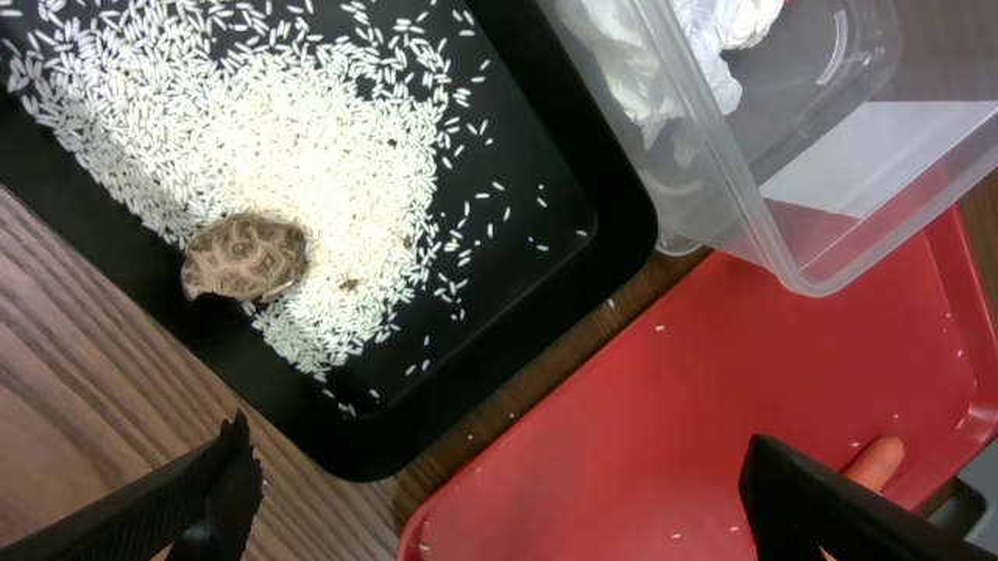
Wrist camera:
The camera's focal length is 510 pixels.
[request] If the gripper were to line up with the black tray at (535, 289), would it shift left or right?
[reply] Right
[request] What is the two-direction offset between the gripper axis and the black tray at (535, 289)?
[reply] Right 19 mm; down 48 mm
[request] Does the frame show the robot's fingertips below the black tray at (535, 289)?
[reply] Yes
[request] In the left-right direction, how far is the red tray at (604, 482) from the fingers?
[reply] Right 65 mm
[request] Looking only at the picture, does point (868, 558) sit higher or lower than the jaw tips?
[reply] Lower
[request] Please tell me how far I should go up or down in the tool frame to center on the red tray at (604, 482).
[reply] Down 176 mm
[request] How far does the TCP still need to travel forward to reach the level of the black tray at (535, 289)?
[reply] 166 mm
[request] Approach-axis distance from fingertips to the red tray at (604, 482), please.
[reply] 155 mm
